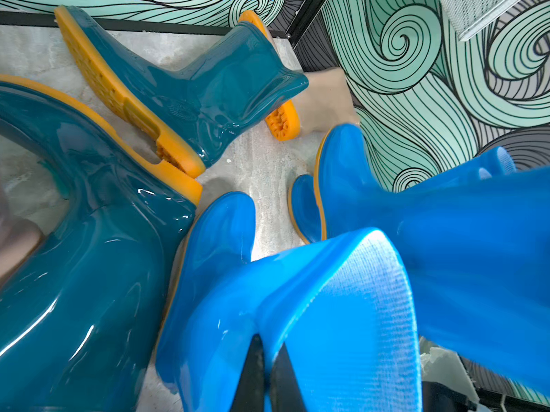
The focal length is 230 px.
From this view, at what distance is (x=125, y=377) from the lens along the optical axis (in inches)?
9.17

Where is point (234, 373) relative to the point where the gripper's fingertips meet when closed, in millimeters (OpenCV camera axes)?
(-15, 18, 7)

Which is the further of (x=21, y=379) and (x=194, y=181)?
(x=194, y=181)

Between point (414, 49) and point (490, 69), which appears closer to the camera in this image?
point (490, 69)

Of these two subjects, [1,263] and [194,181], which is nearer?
[1,263]

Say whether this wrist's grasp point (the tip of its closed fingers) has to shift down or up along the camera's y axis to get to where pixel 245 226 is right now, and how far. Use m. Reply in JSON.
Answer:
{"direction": "up", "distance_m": 0.023}

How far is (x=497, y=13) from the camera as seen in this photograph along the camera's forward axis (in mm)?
351

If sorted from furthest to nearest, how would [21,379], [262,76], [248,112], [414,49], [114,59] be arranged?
1. [414,49]
2. [262,76]
3. [248,112]
4. [114,59]
5. [21,379]

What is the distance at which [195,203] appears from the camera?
0.319 m

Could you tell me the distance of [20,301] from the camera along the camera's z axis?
18.9cm

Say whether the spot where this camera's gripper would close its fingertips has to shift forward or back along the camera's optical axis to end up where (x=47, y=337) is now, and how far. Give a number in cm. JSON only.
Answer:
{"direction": "forward", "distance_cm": 9.9}

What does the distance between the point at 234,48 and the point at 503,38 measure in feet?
1.467

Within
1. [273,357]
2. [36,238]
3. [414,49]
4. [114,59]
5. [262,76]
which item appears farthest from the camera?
[414,49]

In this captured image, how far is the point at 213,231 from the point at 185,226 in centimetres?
3.8

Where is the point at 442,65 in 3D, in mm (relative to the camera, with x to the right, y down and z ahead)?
(327, -259, 471)

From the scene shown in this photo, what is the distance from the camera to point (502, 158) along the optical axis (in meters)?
0.298

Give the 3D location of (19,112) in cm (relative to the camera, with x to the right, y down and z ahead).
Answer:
(-24.5, -8.4, 21.4)

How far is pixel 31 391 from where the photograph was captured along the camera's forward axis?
183 mm

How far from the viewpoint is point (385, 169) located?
62.6cm

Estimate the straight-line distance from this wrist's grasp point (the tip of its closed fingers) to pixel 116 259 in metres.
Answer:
0.218

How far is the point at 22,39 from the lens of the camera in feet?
1.011

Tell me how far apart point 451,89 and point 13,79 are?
66.1 centimetres

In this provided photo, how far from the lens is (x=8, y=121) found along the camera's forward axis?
213 mm

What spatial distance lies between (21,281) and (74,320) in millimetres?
54

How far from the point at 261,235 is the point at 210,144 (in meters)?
0.168

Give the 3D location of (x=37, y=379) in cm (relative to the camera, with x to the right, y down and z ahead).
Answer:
(-20.2, 13.8, 18.6)

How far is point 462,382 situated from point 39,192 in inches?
35.99
